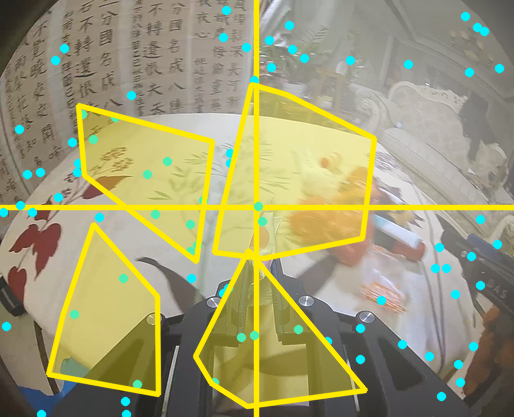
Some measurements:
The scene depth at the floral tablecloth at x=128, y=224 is 18.1cm.
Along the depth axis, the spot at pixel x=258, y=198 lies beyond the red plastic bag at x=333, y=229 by 6.6cm.
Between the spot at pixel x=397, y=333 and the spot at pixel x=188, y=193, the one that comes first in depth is the spot at pixel x=397, y=333.
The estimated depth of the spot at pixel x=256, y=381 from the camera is 10.0cm.
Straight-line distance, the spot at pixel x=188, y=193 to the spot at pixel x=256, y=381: 20.6cm.
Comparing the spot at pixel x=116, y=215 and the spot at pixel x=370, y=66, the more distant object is the spot at pixel x=370, y=66.
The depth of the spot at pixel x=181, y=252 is 16.9cm.
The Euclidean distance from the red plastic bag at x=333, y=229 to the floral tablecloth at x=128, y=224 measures 20.9cm.
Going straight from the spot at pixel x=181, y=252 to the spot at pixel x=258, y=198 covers 10.9cm.
